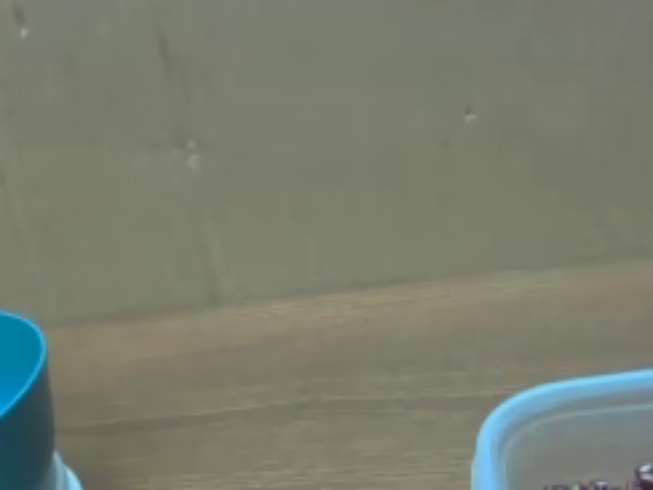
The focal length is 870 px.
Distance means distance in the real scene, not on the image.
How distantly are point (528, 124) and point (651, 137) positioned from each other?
0.076 m

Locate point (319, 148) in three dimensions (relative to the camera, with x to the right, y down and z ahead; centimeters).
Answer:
(-0.6, -6.5, 60.7)

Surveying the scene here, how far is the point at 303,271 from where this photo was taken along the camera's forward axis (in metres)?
0.638

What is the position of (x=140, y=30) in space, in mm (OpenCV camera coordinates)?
(-127, -144, 591)

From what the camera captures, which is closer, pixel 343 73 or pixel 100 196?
pixel 343 73

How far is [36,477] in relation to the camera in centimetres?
35.4

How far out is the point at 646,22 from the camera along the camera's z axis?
562mm

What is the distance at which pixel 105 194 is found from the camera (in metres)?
0.632

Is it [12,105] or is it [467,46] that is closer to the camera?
[467,46]

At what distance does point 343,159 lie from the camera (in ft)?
1.993

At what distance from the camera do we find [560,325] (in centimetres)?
53.9

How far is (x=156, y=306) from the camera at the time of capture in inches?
25.95

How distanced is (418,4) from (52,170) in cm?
28.1

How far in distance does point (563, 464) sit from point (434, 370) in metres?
0.177

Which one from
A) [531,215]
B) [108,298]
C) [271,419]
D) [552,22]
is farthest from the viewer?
[108,298]

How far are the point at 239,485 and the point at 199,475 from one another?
1.09 inches

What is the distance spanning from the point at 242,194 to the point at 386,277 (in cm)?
11.9

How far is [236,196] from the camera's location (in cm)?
62.4

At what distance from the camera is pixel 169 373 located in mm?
559

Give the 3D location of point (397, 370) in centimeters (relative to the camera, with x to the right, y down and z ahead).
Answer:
(4.0, 7.5, 51.6)

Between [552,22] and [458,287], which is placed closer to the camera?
[552,22]

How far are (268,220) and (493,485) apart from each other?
366 millimetres

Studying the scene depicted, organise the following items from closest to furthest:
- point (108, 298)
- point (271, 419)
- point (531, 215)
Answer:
point (271, 419), point (531, 215), point (108, 298)
